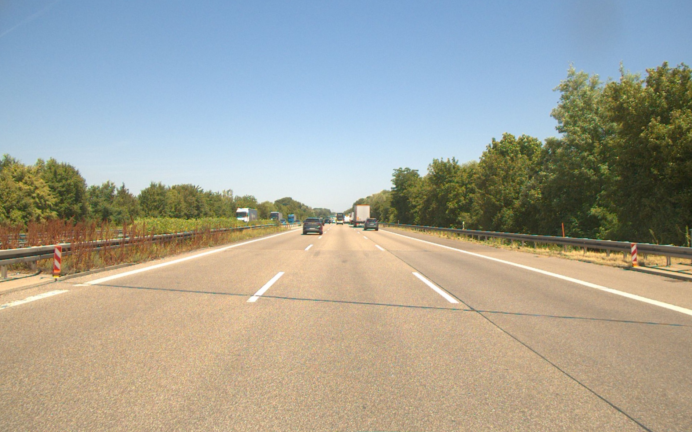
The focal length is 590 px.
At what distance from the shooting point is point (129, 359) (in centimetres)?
624

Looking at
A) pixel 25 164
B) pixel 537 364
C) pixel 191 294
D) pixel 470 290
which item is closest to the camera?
pixel 537 364

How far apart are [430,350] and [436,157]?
237ft

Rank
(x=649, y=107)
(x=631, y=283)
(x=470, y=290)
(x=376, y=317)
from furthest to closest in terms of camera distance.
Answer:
1. (x=649, y=107)
2. (x=631, y=283)
3. (x=470, y=290)
4. (x=376, y=317)

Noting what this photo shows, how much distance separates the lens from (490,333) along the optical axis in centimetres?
778

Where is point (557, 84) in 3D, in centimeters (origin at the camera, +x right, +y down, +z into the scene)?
(1407, -831, 3915)

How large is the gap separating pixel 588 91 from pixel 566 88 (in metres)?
1.76

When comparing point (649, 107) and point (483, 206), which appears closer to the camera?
point (649, 107)

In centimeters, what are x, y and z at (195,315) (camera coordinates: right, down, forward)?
(-225, 143, 892)

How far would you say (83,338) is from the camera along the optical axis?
7.30m

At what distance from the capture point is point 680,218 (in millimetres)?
22466

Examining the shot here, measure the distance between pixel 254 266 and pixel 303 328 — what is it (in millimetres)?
10406

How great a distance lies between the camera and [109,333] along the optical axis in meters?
7.58

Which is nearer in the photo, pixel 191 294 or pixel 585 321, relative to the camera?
pixel 585 321

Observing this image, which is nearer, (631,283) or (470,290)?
(470,290)

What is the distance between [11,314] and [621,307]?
9.80 m

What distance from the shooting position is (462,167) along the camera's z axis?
77802mm

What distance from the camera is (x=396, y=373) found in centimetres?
582

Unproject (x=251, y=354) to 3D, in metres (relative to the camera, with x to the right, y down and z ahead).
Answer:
(-1.04, 1.46, 6.58)

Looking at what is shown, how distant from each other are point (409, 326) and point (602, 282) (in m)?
7.62

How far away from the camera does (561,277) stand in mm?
14977

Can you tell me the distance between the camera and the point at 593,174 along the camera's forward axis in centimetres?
3151

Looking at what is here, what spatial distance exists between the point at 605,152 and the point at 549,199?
22.2 ft
